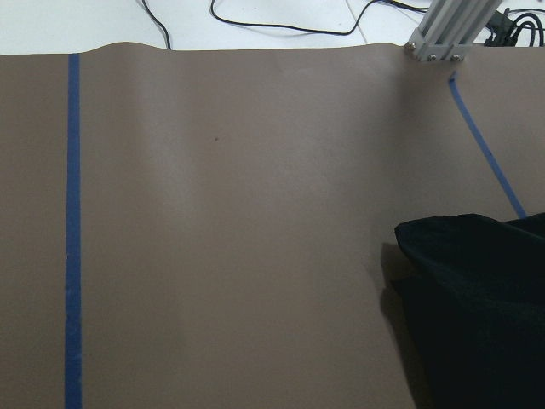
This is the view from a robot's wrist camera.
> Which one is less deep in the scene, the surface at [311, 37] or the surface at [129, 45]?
surface at [129, 45]
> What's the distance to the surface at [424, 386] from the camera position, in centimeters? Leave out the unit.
28.7
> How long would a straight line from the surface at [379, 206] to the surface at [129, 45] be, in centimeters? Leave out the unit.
29.1
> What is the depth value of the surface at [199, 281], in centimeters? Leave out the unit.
29.6
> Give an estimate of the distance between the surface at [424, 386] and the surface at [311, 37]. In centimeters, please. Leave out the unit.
52.2
